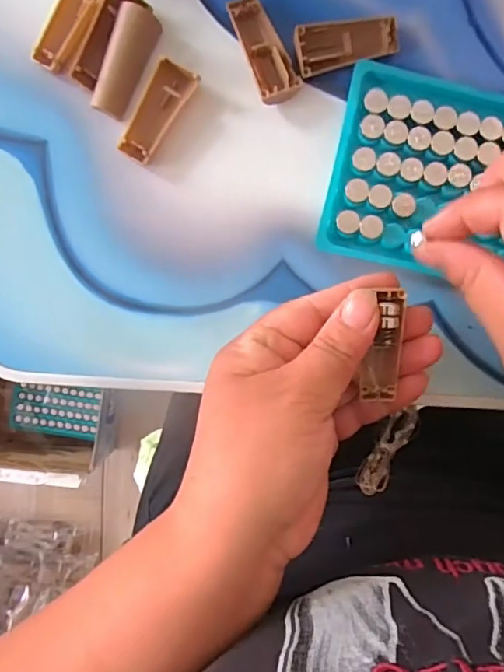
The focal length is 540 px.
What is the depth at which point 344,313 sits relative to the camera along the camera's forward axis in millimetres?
222

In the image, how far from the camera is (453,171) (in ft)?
0.85

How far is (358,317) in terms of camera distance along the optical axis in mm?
219

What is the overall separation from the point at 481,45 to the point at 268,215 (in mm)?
135

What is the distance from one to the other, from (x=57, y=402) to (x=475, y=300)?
645 mm

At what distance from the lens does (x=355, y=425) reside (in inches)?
9.96

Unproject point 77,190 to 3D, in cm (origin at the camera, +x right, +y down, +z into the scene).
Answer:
(-8.6, -7.2, 27.0)

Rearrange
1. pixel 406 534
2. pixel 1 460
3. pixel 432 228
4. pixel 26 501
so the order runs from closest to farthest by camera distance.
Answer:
pixel 432 228 → pixel 406 534 → pixel 1 460 → pixel 26 501

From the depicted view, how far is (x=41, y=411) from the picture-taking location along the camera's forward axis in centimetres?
74.0

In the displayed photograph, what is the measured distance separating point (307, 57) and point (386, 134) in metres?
0.05

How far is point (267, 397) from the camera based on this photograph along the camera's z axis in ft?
0.68

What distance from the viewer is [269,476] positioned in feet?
0.63

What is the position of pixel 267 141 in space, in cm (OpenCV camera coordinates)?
(0.8, -9.7, 27.1)

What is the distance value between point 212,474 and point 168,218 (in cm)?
13.2

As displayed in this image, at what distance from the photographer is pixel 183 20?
269 mm

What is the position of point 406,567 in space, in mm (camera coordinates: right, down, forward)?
(67, 101, 230)

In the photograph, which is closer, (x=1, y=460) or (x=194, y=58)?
(x=194, y=58)

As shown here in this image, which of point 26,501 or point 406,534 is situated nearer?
point 406,534

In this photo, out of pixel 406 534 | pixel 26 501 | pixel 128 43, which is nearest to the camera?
pixel 128 43

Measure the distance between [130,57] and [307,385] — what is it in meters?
0.18

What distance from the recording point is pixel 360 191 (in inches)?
10.18

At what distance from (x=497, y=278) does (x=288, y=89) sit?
5.24 inches

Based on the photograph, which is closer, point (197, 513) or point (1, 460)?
point (197, 513)
